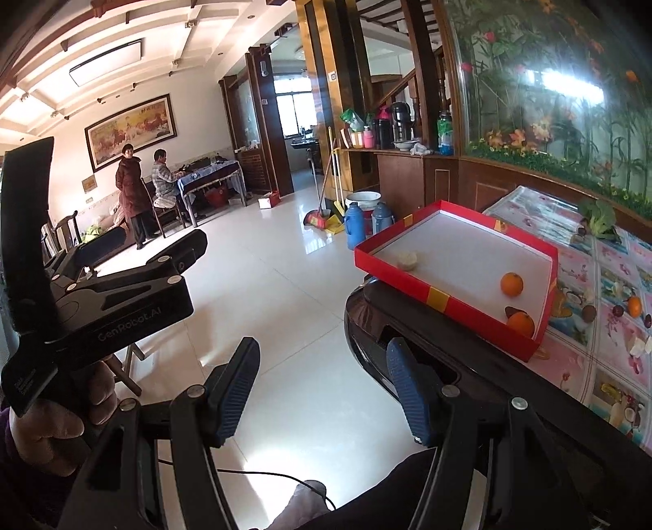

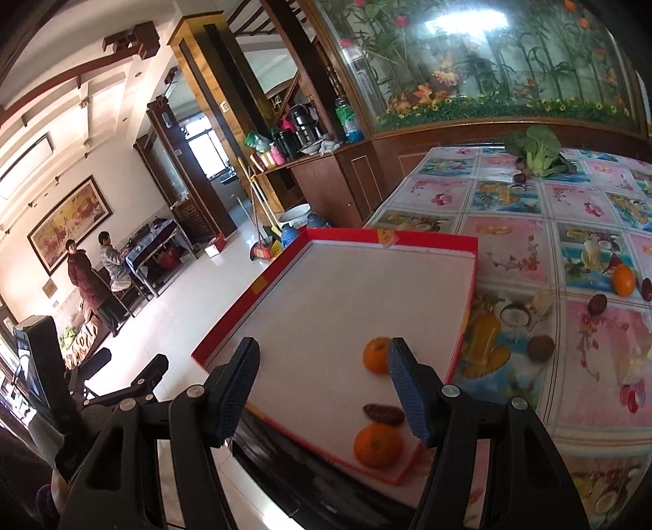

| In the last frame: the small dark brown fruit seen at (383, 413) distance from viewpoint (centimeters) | 16 |
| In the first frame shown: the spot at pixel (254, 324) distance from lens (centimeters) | 138 |
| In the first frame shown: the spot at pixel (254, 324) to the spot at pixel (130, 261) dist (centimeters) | 247 |
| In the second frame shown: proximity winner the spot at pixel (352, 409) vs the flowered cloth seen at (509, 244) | spot at pixel (352, 409) |
